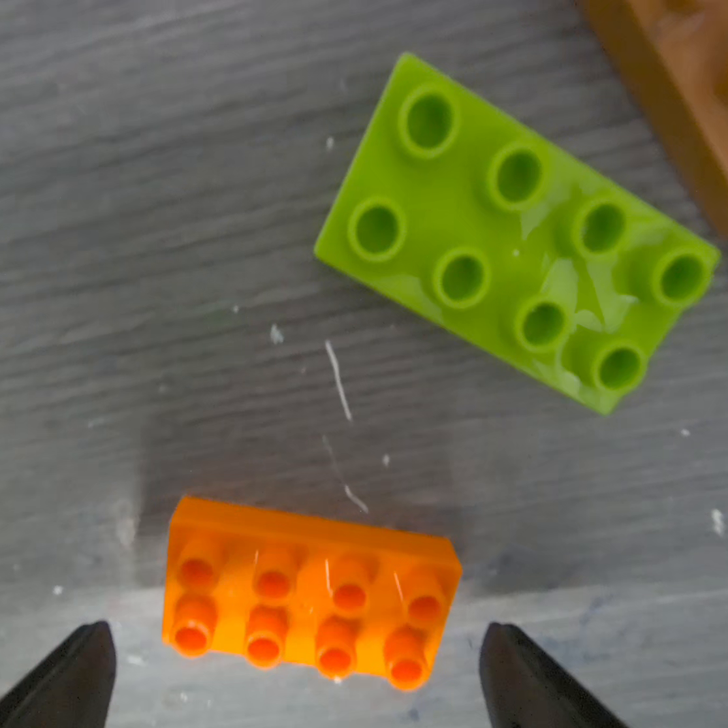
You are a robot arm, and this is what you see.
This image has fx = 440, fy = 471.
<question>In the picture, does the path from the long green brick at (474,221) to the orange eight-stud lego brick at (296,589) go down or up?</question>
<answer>down</answer>
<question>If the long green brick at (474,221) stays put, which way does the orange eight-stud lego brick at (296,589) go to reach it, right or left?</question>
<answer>right</answer>
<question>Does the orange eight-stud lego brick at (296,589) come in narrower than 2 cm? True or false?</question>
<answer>False</answer>
